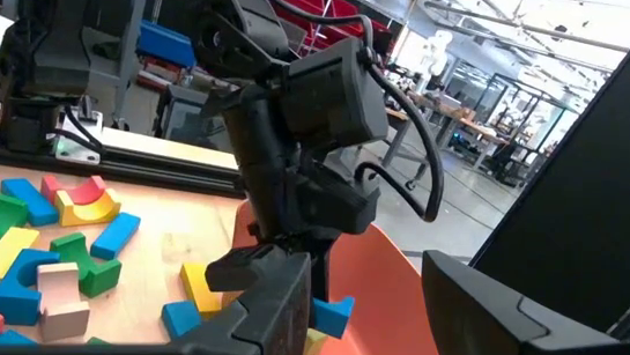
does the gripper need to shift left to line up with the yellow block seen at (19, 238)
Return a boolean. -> True
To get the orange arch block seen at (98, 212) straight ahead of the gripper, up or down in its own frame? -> It's down.
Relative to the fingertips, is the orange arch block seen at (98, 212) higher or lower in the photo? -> The orange arch block seen at (98, 212) is higher in the photo.
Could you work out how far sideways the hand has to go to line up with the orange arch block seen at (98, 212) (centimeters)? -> My estimate is 27.7 cm left.
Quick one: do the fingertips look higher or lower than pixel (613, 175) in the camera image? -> In the camera image, the fingertips appear lower than pixel (613, 175).
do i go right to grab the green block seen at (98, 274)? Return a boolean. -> False
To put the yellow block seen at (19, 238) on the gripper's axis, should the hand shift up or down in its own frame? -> Move down.
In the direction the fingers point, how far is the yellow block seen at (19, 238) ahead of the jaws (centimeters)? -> It's 21.5 cm.
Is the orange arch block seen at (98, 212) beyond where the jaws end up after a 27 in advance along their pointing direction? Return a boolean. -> False
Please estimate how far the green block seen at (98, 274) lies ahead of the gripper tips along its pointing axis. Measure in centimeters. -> About 20.0 cm.
